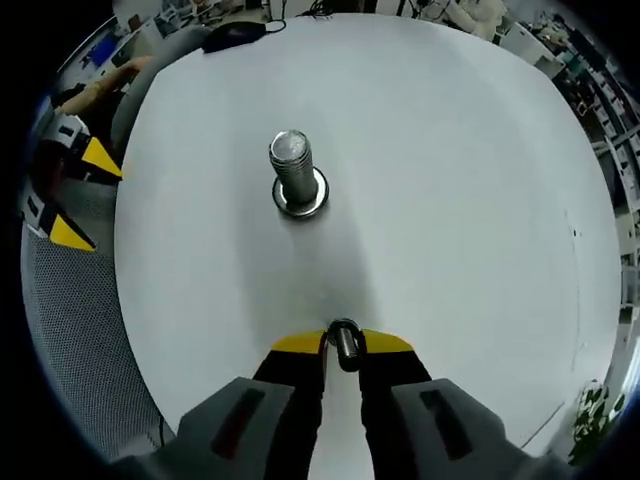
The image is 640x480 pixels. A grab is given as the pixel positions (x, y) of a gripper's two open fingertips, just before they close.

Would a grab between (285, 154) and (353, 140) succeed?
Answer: No

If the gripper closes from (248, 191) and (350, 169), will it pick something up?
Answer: Yes

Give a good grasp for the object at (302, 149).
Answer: [[263, 190], [333, 167]]

